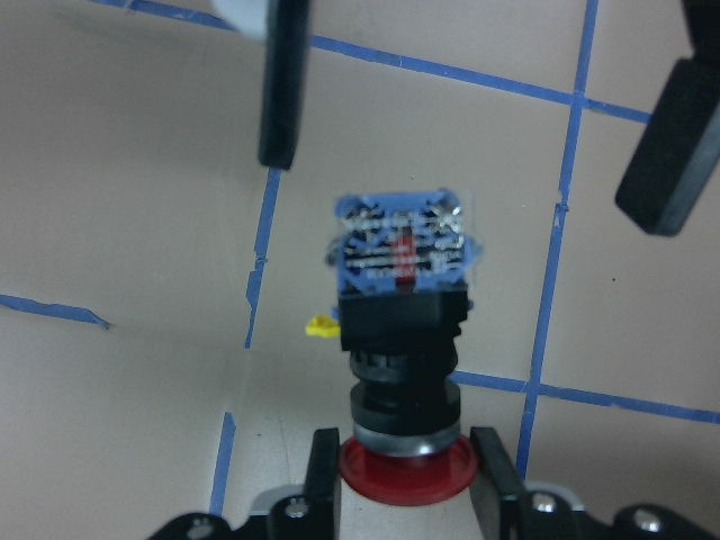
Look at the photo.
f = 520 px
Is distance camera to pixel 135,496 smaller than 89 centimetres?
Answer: yep
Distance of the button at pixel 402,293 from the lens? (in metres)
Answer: 0.120 metres
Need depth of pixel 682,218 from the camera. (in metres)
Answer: 0.126 metres
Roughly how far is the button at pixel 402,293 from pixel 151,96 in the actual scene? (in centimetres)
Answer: 36.1 centimetres
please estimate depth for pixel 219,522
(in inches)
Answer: 4.2 inches
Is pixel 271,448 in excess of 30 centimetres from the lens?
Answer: yep
